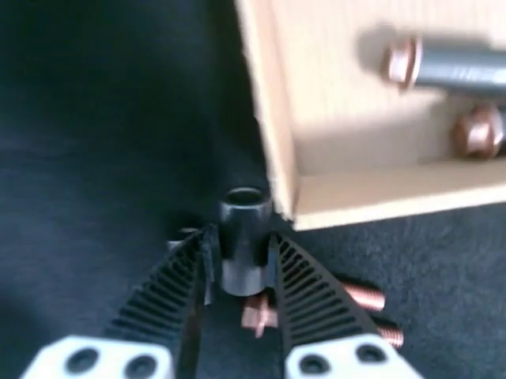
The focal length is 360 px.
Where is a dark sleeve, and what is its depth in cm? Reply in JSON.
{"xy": [243, 225], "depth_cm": 12.0}
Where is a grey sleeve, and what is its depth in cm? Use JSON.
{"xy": [451, 64], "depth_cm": 13.5}
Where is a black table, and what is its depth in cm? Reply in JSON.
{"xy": [96, 118], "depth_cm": 17.1}
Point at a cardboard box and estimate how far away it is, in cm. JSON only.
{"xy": [273, 142], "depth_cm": 12.3}
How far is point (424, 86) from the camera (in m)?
0.141
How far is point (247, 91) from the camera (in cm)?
15.6
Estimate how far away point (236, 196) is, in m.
0.124
